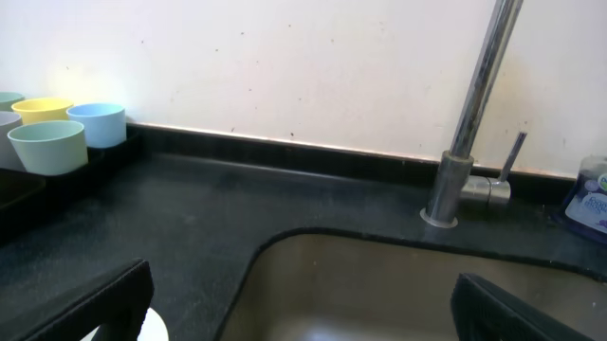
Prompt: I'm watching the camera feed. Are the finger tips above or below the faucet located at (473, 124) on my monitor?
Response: below

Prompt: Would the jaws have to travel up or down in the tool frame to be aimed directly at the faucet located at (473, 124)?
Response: down

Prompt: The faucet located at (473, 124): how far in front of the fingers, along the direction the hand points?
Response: ~0.265 metres

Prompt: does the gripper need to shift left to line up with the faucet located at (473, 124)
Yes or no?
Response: no

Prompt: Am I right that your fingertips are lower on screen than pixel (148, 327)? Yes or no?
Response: no

